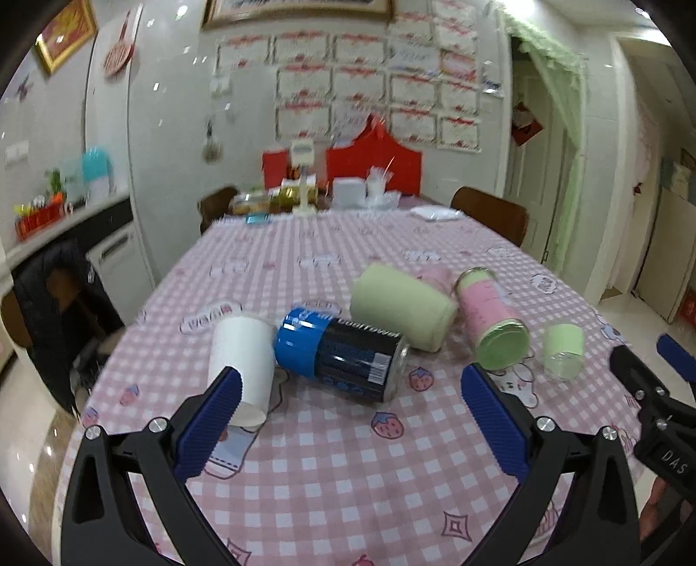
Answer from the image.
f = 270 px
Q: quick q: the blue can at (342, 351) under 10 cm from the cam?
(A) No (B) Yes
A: A
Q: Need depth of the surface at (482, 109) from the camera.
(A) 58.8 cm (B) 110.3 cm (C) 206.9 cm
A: B
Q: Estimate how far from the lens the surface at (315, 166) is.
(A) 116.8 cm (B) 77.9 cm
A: A
